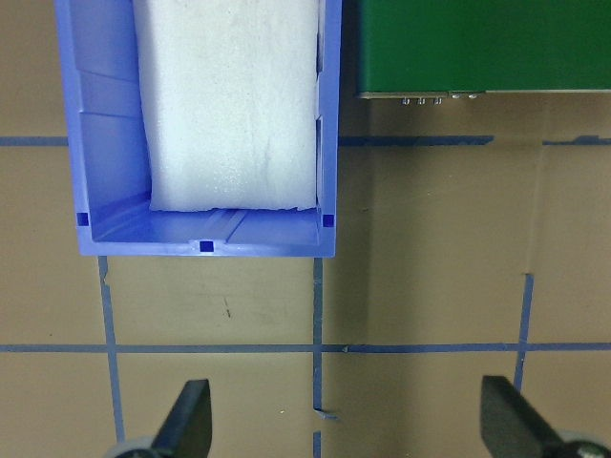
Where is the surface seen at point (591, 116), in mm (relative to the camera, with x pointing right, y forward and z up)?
(298, 463, 120)

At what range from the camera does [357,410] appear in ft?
1.760

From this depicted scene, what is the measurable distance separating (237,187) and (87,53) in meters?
0.171

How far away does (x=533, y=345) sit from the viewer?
0.520m

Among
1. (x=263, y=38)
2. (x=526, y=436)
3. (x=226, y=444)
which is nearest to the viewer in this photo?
(x=526, y=436)

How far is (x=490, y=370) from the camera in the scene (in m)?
0.527

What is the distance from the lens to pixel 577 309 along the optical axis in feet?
1.676

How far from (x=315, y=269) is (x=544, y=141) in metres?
0.280

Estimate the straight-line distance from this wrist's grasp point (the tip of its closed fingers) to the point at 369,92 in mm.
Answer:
288

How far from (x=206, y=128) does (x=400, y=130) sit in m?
0.198

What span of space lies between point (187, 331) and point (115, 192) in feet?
0.654

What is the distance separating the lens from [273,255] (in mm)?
344

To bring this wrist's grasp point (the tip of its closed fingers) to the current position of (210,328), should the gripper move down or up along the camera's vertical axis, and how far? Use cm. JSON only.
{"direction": "down", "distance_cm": 5.6}

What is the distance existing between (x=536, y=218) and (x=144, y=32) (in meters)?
0.445

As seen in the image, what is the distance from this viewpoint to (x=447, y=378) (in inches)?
20.80

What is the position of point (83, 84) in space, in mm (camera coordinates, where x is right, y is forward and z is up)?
(-168, 331, 110)

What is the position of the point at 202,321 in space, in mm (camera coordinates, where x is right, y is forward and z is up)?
(-121, 510, -104)

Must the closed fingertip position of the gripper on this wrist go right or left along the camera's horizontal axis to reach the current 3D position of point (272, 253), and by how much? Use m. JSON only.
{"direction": "left", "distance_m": 0.040}

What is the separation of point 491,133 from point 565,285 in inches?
7.80

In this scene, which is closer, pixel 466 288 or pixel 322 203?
pixel 322 203

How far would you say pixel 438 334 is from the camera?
0.516m

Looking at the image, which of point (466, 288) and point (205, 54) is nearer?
point (205, 54)

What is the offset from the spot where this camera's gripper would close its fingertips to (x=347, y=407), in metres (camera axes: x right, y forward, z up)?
(0.036, 0.375, -0.157)

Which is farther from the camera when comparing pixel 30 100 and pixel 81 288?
pixel 81 288

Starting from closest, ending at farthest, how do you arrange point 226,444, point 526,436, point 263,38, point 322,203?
point 526,436 → point 322,203 → point 263,38 → point 226,444

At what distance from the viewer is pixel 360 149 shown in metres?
0.468

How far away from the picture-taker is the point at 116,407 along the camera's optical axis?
0.533 m
